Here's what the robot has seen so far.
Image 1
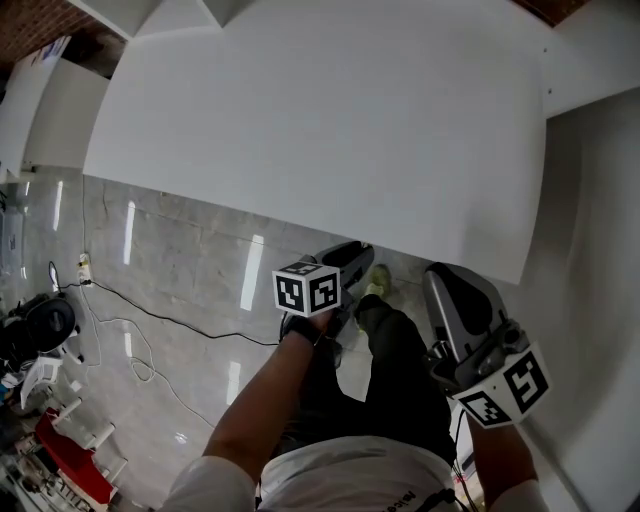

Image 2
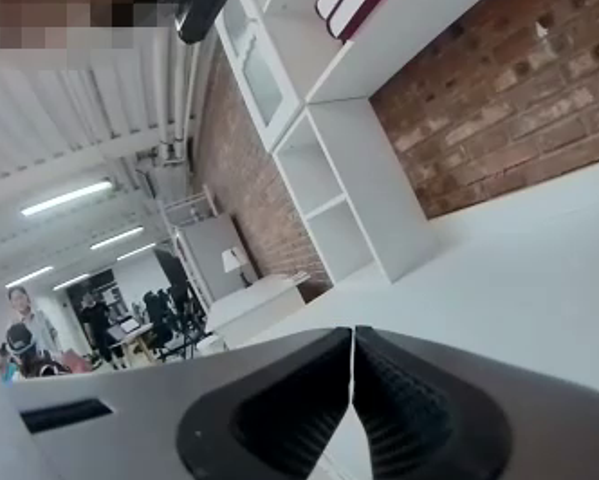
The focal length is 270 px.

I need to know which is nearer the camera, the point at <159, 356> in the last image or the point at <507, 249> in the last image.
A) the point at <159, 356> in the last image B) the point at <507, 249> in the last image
B) the point at <507, 249> in the last image
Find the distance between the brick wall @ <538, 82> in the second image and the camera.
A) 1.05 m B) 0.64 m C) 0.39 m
C) 0.39 m
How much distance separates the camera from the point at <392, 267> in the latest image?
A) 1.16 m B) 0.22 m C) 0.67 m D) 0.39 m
C) 0.67 m
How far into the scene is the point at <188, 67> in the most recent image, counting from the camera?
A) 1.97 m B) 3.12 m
A) 1.97 m
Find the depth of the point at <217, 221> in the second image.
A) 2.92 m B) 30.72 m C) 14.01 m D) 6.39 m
A) 2.92 m
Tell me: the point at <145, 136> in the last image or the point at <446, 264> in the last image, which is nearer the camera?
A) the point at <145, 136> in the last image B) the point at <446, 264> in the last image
B) the point at <446, 264> in the last image
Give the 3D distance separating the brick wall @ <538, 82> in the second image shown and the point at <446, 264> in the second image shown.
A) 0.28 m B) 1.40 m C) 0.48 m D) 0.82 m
C) 0.48 m
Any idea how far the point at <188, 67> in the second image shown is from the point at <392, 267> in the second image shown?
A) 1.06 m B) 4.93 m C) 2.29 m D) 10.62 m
C) 2.29 m
